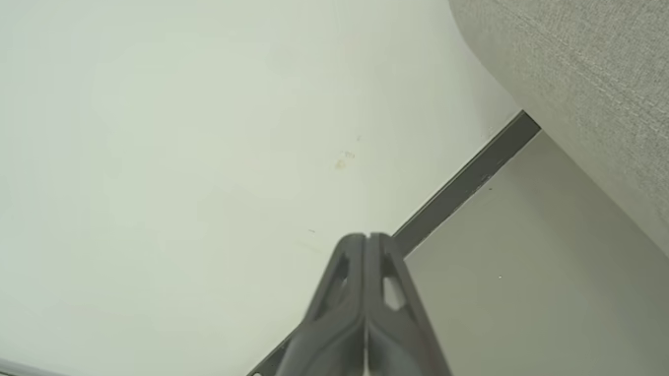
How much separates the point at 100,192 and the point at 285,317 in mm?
381

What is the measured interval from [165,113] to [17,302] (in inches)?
16.99

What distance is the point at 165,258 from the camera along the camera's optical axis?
0.781 metres

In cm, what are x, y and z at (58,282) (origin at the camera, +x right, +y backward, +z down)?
(-42.6, -78.1, 14.7)

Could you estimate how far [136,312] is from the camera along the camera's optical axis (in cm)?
84.1

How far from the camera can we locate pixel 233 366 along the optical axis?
0.965m

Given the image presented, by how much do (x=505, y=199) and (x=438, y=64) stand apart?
229 mm

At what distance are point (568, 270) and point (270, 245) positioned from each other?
451mm

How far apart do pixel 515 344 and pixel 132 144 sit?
0.556m

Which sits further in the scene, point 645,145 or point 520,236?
point 520,236

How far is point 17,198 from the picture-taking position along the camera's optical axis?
0.688 m

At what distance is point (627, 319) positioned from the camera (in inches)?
19.02

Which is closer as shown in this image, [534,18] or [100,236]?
[534,18]

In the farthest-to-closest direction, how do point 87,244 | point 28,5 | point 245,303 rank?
1. point 245,303
2. point 87,244
3. point 28,5

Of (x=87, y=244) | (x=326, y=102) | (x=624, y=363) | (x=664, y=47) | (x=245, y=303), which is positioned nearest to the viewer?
(x=664, y=47)

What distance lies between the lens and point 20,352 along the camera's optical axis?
2.844ft

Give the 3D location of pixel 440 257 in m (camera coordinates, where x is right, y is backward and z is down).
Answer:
(0.173, -0.769, 0.112)

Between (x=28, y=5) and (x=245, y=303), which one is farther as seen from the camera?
(x=245, y=303)

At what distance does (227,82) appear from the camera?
626mm

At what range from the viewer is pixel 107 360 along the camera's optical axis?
906 mm

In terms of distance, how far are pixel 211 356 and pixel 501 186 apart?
0.632 meters

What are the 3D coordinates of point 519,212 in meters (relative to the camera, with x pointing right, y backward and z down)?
(0.269, -0.681, 0.034)

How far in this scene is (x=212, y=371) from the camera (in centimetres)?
96.7
